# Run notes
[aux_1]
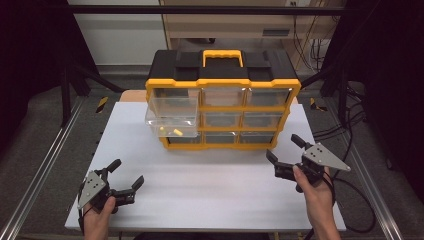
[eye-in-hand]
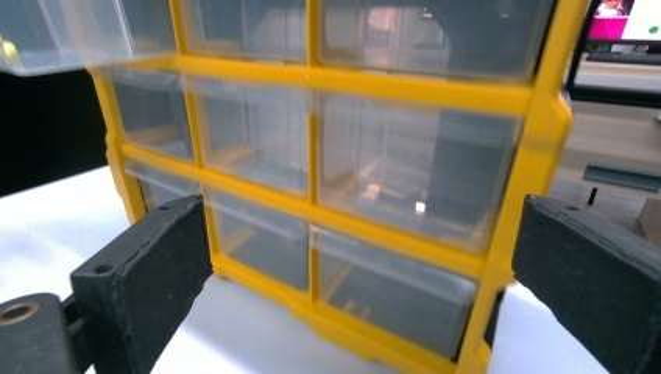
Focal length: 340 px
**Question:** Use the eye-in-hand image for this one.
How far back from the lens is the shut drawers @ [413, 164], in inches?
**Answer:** 7.7 in

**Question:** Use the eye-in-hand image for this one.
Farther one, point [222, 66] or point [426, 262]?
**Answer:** Point [222, 66]

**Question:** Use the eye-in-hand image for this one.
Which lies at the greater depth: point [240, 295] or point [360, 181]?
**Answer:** Point [240, 295]

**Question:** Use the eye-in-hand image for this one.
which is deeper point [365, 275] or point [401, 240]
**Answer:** Point [365, 275]

